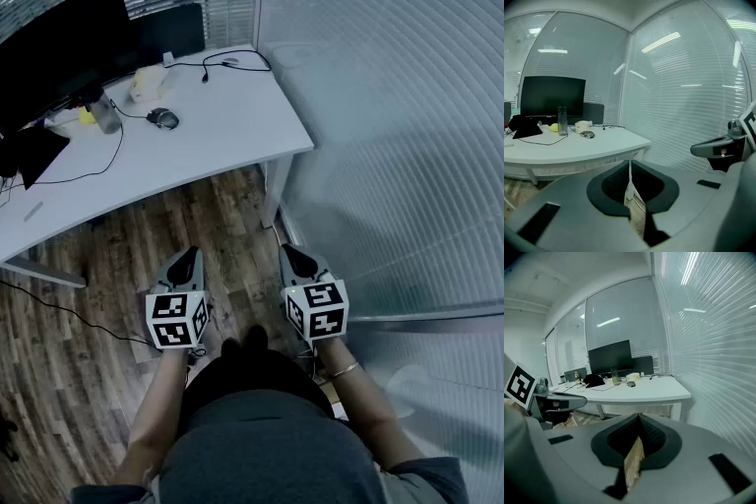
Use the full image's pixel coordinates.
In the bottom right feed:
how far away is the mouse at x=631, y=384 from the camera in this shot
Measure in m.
0.619
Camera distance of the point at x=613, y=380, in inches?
29.2
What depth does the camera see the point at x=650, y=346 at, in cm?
89.7
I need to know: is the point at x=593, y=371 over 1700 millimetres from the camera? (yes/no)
No.
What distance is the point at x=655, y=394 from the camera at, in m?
0.418
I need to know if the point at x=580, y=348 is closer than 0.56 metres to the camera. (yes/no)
No.
